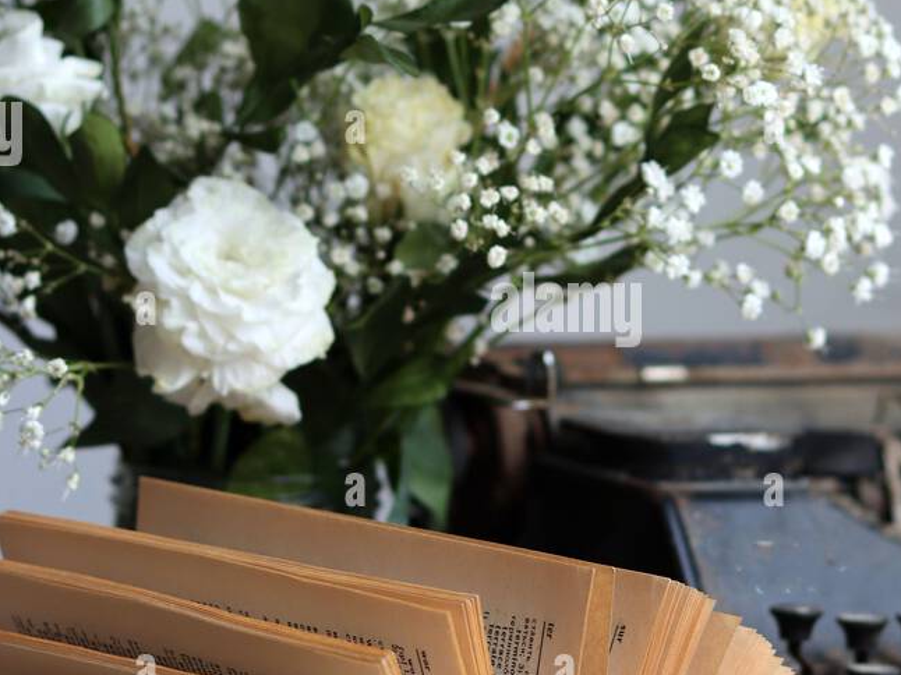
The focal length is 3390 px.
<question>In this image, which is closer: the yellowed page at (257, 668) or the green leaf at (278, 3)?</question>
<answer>the yellowed page</answer>
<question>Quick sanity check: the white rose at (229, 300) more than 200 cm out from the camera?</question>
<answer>no</answer>
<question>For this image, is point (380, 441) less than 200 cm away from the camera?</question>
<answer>yes</answer>
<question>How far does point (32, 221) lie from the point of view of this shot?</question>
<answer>108.8 cm</answer>
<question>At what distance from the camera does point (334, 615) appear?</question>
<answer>88.0 cm</answer>
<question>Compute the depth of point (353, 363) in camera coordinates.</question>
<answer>111.5 cm</answer>
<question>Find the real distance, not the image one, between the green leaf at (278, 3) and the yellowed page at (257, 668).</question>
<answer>25.1 cm</answer>
